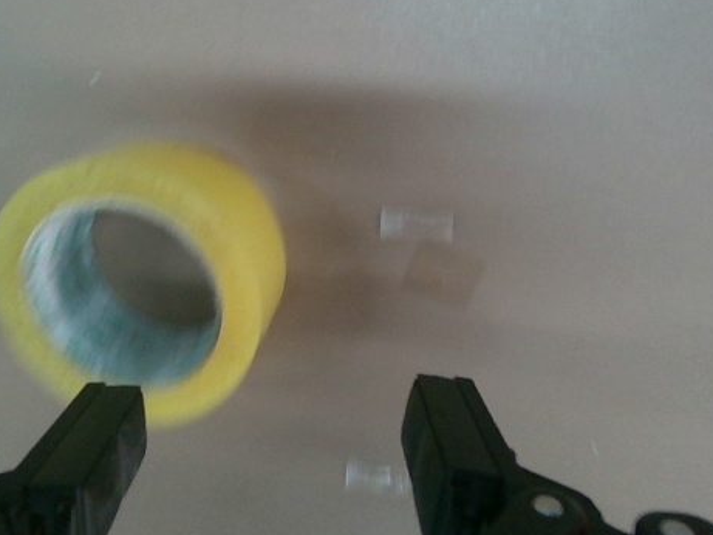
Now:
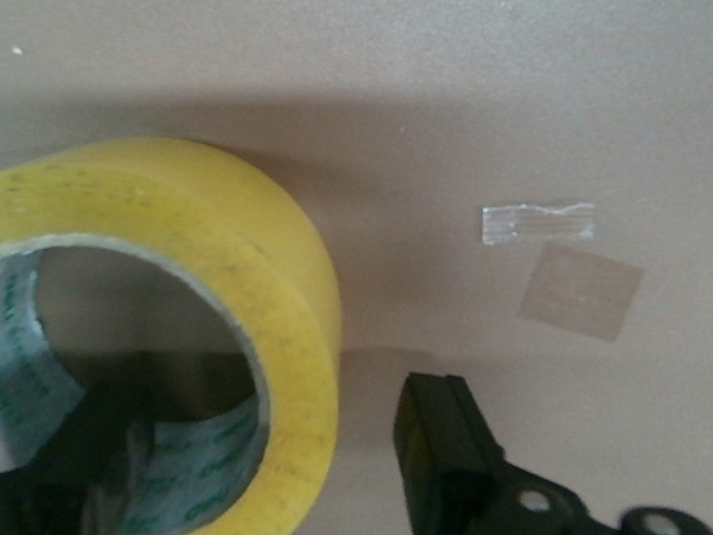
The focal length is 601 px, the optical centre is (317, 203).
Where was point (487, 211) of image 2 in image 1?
[384, 214]
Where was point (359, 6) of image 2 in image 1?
[312, 73]
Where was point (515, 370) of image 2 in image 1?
[397, 321]
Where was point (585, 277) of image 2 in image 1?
[446, 265]
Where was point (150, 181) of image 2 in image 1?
[164, 175]
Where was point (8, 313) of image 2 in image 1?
[76, 242]
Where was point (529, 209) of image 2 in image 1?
[412, 216]
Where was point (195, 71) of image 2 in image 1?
[206, 102]
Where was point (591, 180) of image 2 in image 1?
[454, 201]
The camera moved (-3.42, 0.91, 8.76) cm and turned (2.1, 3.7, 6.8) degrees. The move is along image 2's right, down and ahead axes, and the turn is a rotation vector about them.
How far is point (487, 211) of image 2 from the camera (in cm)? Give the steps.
Same point in image 1: (384, 214)
Lens distortion: small
Corrected for the turn = (384, 214) rotated by (-2.1, -3.7, -6.8) degrees = (347, 230)
Shift in x = 347 − 487 = -140 px
Pixels from centre = 347 − 317 = 30 px
Depth = (focal length × move right − pixels from centre × move ahead) ÷ shift = (601 × (-3.42) − 30 × 8.76) ÷ (-140) = (-2055.42 − 262.8) ÷ (-140) = -2318.22 ÷ (-140) = 16.6 cm
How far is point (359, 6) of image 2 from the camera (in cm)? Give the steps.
Same point in image 1: (312, 73)
Lens distortion: small
Corrected for the turn = (312, 73) rotated by (-2.1, -3.7, -6.8) degrees = (259, 99)
Shift in x = 259 − 359 = -100 px
Pixels from centre = 259 − 317 = -58 px
Depth = (focal length × move right − pixels from centre × move ahead) ÷ shift = (601 × (-3.42) − (-58) × 8.76) ÷ (-100) = (-2055.42 − (-508.08)) ÷ (-100) = -1547.34 ÷ (-100) = 15.5 cm
